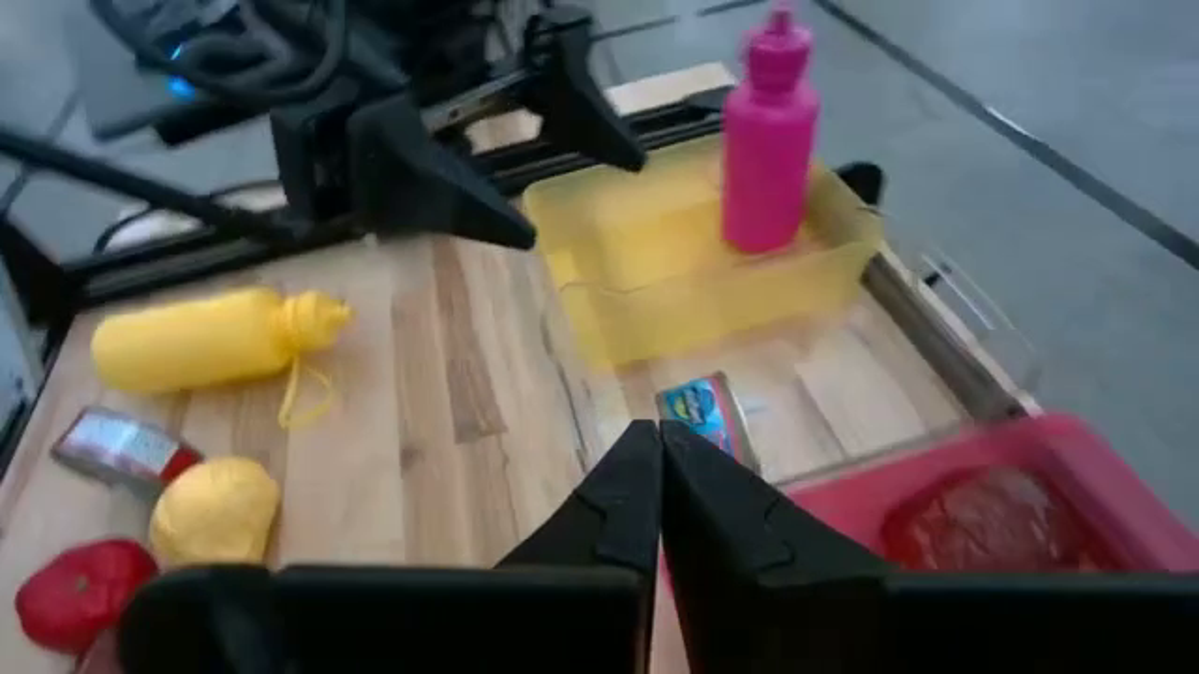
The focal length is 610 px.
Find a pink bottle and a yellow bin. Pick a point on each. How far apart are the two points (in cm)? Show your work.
Pink bottle: at (772, 103), depth ≈ 45.4 cm
Yellow bin: at (664, 291), depth ≈ 44.3 cm
Difference across the image ≈ 16.4 cm
Depth difference = 45.4 − 44.3 = 1.1 cm
Total distance = √(difference across the image² + depth difference²) = √(16.4² + 1.1²) = 16.4 cm
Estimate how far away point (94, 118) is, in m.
0.76
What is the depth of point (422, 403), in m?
0.49
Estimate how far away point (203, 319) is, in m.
0.49
